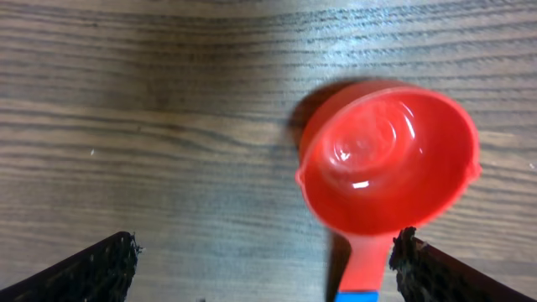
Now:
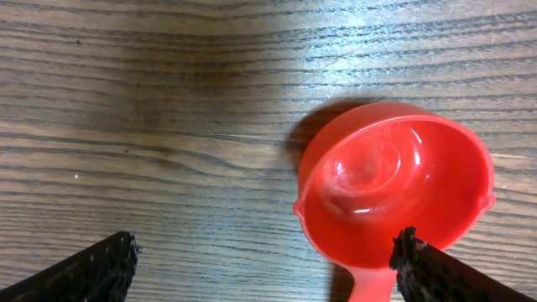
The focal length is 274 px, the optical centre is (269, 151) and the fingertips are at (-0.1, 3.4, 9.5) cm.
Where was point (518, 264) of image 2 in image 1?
[507, 239]
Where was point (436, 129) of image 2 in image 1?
[427, 103]
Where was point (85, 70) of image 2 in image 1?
[101, 51]
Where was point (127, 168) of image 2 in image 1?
[139, 144]
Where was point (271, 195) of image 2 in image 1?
[274, 170]
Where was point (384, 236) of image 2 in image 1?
[382, 207]
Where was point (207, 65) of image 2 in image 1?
[215, 46]
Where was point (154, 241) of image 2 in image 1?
[164, 215]
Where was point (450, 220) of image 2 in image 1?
[441, 191]
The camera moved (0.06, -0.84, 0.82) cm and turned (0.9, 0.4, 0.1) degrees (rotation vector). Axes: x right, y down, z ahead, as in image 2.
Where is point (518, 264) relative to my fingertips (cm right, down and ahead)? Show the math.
Match in image 1: (507, 239)
Lens distortion: small
With the camera's turn undone = (507, 239) rotated by (-0.9, -0.4, -0.1) degrees = (505, 243)
Parallax in y = 243 - 264 = -21 px
Pixels from centre = 243 - 151 = 92 px
Depth = (focal length * move down - pixels from centre * move ahead) / parallax = (274 * (-0.84) - 92 * 0.82) / (-21) = (-230.16 - 75.44) / (-21) = -305.6 / (-21) = 14.6 cm
Right of the camera: about 13.5 cm
Down from the camera: about 6.1 cm
From the fingertips = (right, down, depth) - fingertips = (13.5, 6.1, 14.6) - (-0.1, 3.4, 9.5) = (13.6, 2.7, 5.1) cm
Is that point where the fingertips would close? no
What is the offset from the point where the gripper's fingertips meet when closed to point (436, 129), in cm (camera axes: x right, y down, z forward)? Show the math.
Match in image 1: (427, 103)
Lens distortion: small
With the camera's turn undone = (427, 103) rotated by (-0.9, -0.4, -0.1) degrees = (424, 107)
Parallax in y = 107 - 129 = -22 px
Pixels from centre = 107 - 151 = -44 px
Depth = (focal length * move down - pixels from centre * move ahead) / parallax = (274 * (-0.84) - (-44) * 0.82) / (-22) = (-230.16 - (-36.08)) / (-22) = -194.08 / (-22) = 8.8 cm
Right of the camera = (x - centre x) * depth / focal length = (436 - 269) * 8.8 / 274 = 5.4 cm
Down from the camera = (y - centre y) * depth / focal length = (129 - 151) * 8.8 / 274 = -0.7 cm
From the fingertips = (right, down, depth) - fingertips = (5.4, -0.7, 8.8) - (-0.1, 3.4, 9.5) = (5.5, -4.1, -0.7) cm
Is that point where the fingertips would close? no
